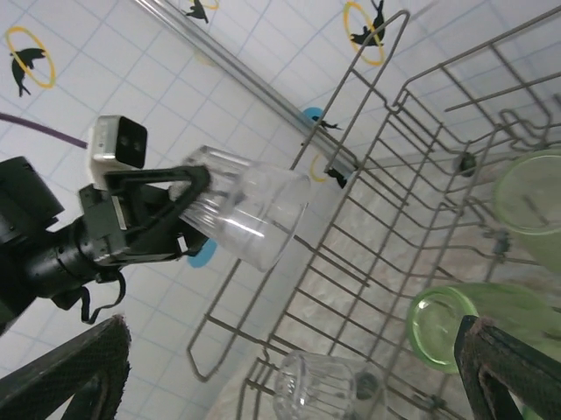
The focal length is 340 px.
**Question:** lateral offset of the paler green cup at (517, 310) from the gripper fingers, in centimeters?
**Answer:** right: 17.2 cm

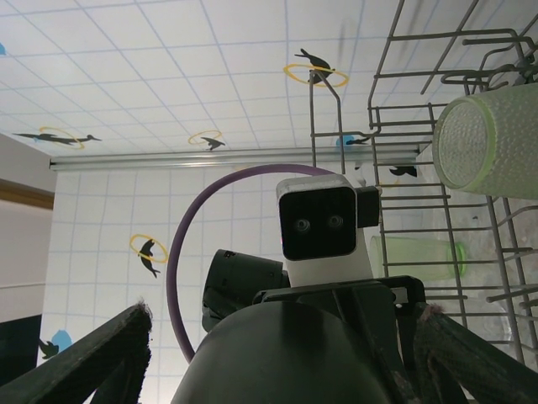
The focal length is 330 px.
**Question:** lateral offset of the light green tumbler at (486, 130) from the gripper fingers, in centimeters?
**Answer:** right: 11.2 cm

